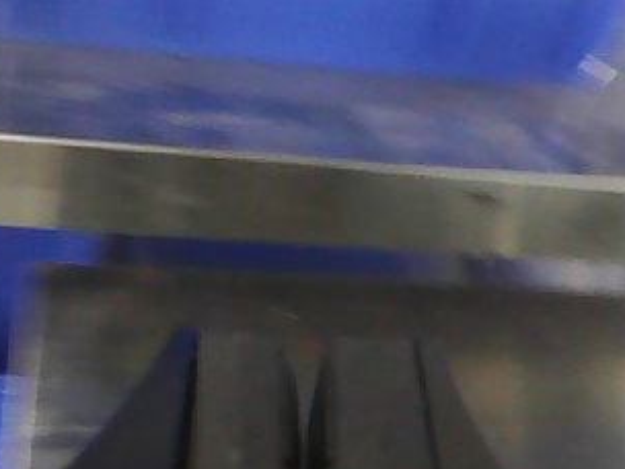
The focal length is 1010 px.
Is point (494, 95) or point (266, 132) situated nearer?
point (266, 132)

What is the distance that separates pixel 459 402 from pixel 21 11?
37.4 centimetres

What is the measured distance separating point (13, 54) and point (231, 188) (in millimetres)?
114

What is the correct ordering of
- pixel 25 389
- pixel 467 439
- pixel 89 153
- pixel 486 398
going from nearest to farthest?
pixel 467 439 → pixel 89 153 → pixel 25 389 → pixel 486 398

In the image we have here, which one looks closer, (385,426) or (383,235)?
(385,426)

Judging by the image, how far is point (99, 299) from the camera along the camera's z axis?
19.64 inches

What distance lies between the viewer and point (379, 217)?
0.473m

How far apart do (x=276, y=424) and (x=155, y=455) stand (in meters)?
0.015

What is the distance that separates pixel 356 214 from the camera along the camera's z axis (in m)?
0.470

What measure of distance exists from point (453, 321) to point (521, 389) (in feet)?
0.156

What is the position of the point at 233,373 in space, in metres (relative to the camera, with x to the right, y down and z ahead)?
(-0.009, 0.015, 0.111)

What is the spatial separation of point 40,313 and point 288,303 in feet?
0.405

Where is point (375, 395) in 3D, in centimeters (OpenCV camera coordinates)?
(0.6, 1.7, 10.7)

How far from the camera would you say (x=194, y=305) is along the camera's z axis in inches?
19.97

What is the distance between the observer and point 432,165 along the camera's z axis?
0.454 m

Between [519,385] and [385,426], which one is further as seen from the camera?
[519,385]

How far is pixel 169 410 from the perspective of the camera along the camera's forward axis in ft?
0.336

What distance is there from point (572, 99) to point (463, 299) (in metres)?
0.119

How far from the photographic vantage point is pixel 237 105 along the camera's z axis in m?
0.454

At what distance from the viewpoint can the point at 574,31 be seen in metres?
0.486

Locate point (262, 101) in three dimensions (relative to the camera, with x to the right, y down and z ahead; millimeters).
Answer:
(-23, -60, 459)

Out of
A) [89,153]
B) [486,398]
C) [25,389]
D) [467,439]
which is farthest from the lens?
[486,398]

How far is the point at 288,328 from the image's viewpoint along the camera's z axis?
0.508 metres
